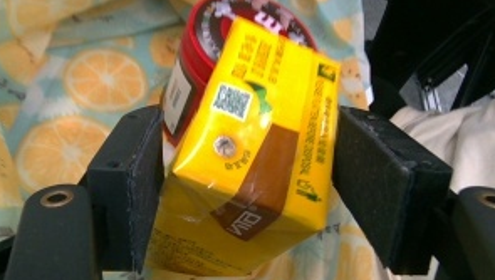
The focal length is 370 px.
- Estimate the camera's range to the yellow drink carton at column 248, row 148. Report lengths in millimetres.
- Roughly 96 millimetres from the viewpoint.
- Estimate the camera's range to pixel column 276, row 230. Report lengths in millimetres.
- Roughly 97 millimetres from the viewpoint.
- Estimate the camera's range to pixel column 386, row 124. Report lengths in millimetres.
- Roughly 94 millimetres from the viewpoint.
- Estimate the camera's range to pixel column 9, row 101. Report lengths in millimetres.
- Roughly 167 millimetres from the viewpoint.
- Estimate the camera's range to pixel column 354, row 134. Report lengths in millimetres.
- Roughly 94 millimetres from the viewpoint.
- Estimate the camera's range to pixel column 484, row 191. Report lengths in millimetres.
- Roughly 75 millimetres from the viewpoint.
